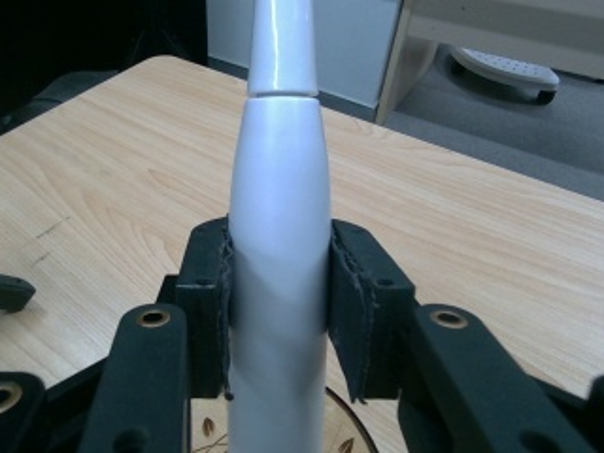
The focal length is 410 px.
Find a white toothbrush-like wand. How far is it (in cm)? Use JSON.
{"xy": [278, 234], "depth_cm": 8.8}
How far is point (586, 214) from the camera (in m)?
0.32
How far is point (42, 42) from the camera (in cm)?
136.0
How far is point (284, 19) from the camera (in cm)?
8.6
